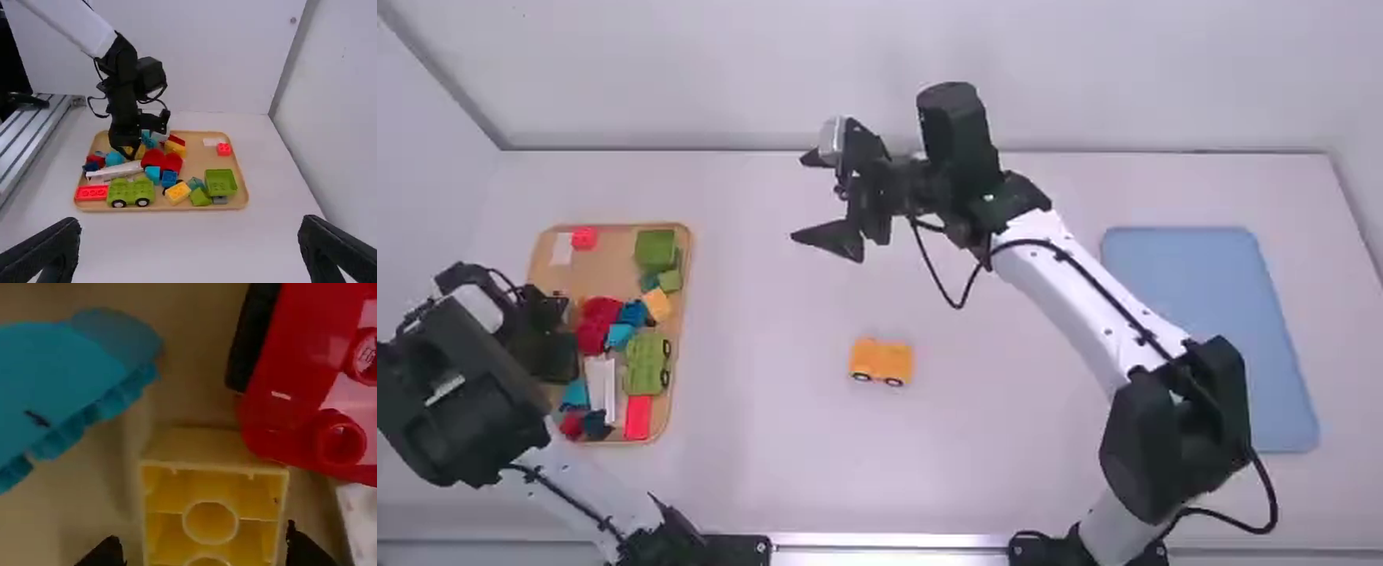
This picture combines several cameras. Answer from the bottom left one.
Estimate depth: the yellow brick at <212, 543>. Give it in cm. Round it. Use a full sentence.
In this image, the depth of the yellow brick at <212, 543> is roughly 8 centimeters.
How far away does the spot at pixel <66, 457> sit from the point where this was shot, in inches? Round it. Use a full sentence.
Relative to the camera, the spot at pixel <66, 457> sits at a depth of 4 inches.
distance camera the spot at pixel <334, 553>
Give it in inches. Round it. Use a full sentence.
Along the camera's viewing axis, the spot at pixel <334, 553> is 4 inches out.
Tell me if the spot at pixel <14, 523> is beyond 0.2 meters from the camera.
No
